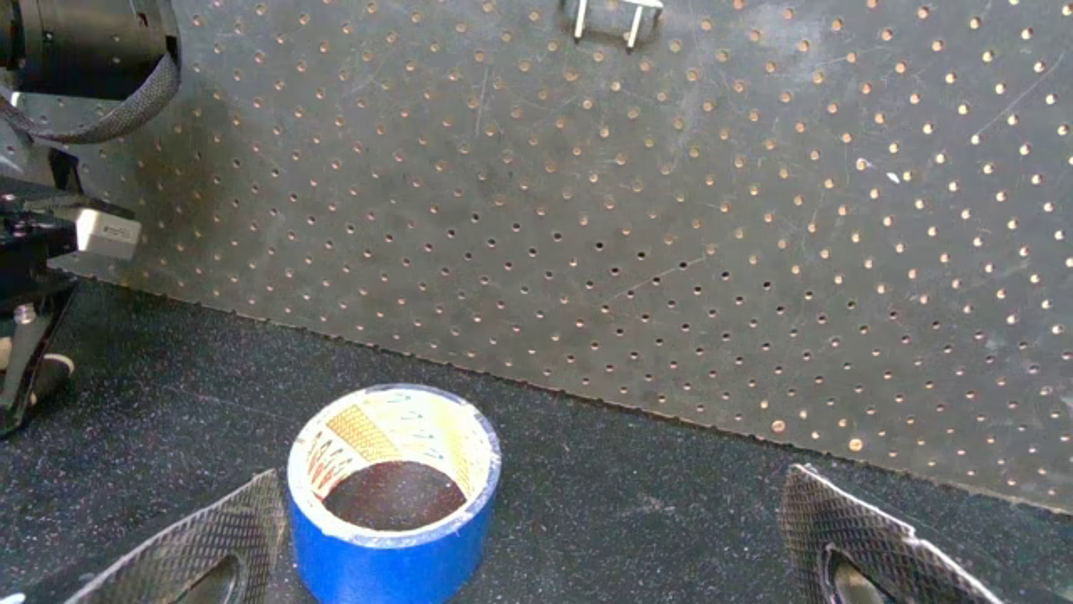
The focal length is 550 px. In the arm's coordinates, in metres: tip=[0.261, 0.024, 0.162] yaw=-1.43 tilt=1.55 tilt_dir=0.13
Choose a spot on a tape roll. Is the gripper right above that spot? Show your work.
Tape roll: at (386, 547)
Spot straight below the gripper: below the picture
Error right in the picture ≈ -0.035 m
Error up in the picture ≈ 0.057 m
Picture right, in the arm's axes = (cos(yaw), sin(yaw)) = (cos(-1.43), sin(-1.43)) = (0.140, -0.990)
Picture up, in the arm's axes = (-sin(yaw), cos(yaw)) = (0.990, 0.140)
Move = error right · picture right + error up · picture up = -0.035 · (0.140, -0.990) + 0.057 · (0.990, 0.140) = (0.052, 0.043) m
Target = tip + move = (0.261, 0.024) + (0.052, 0.043) = (0.313, 0.067) m
Distance to move = √(0.052² + 0.043²) = 0.067 m
Lined up (within 0.02 m)? 0.067 ≥ 0.02, so no
